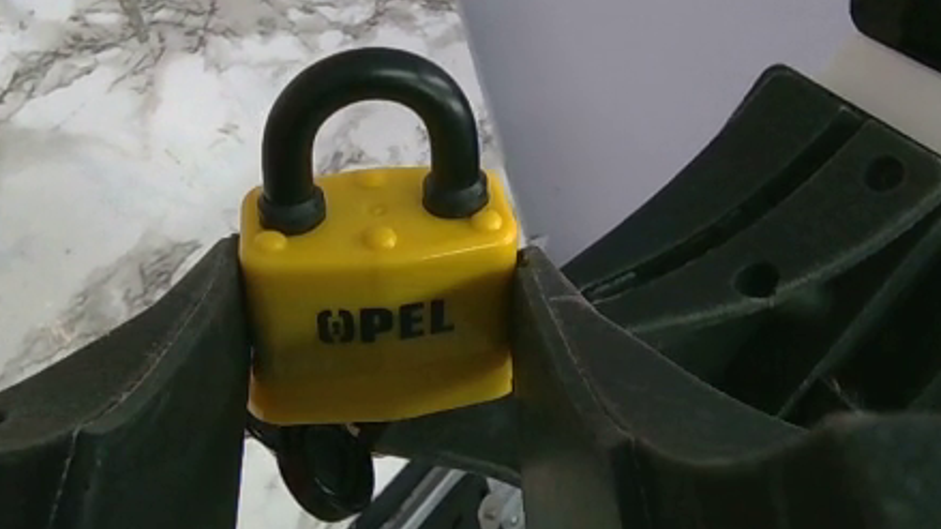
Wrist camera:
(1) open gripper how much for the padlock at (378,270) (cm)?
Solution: I'd say 4.3 cm.
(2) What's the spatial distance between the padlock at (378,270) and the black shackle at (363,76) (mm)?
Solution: ~29 mm
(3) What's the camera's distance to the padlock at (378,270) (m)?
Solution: Depth: 0.127 m.
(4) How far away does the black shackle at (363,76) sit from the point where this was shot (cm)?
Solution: It's 12.0 cm away.
